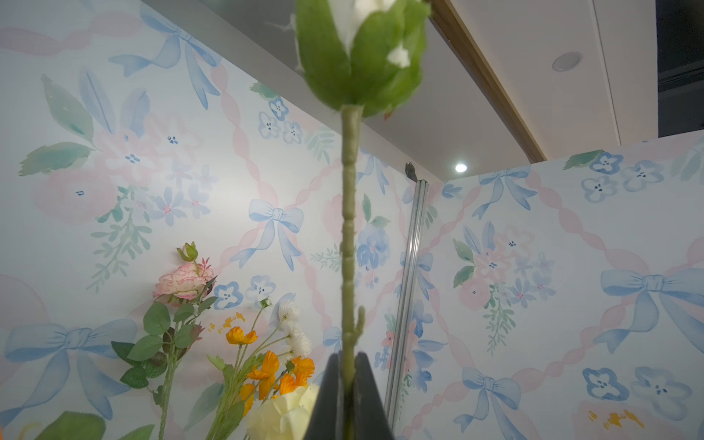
Which of these is closer to the viewer: the spot at pixel (561, 288) or the spot at pixel (366, 336)? Reply in plain English.
Closer: the spot at pixel (561, 288)
Which one's further back, the spot at pixel (250, 98) or the spot at pixel (145, 264)? Reply in plain English.
My answer is the spot at pixel (250, 98).
Judging by depth only, is the spot at pixel (406, 215) nearer to the viewer than the spot at pixel (523, 288)?
No
